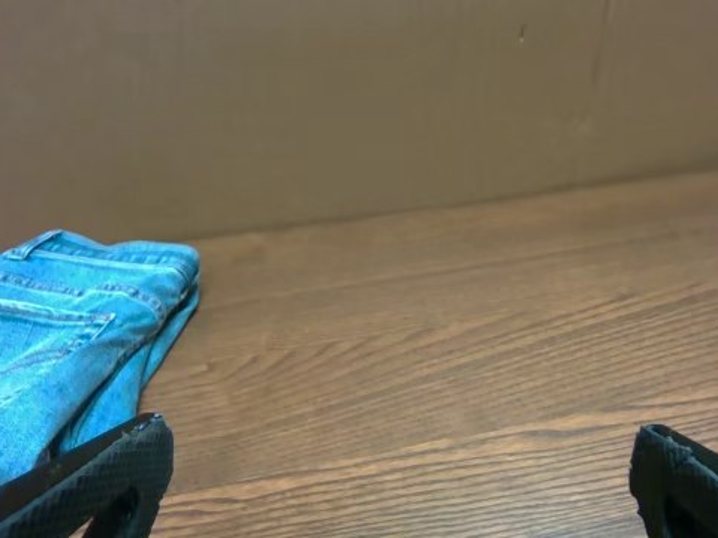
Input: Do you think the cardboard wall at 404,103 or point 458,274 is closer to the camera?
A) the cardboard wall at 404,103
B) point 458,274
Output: B
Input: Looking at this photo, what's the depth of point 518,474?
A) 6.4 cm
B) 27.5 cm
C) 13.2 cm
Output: B
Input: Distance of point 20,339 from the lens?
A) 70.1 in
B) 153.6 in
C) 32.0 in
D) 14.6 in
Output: D
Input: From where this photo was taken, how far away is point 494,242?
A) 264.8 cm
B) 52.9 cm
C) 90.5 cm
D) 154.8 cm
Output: B
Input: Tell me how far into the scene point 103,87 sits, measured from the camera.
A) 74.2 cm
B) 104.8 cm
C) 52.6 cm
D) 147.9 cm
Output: C
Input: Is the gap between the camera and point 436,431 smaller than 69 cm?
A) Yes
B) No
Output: A
